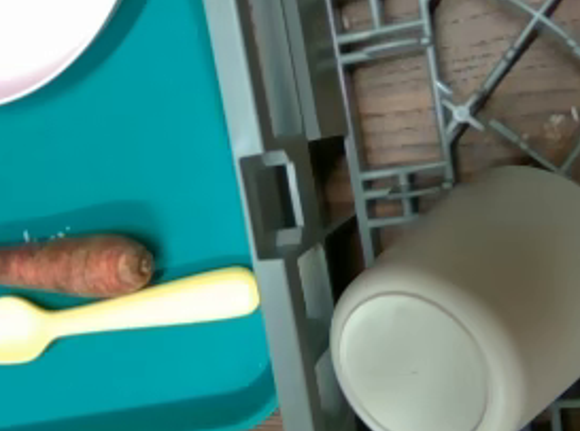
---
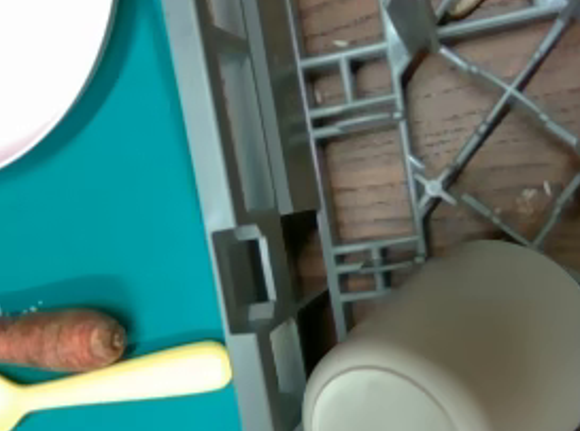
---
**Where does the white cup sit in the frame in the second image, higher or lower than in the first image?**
Lower.

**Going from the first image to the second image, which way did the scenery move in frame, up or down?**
Down.

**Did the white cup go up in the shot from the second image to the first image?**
Yes.

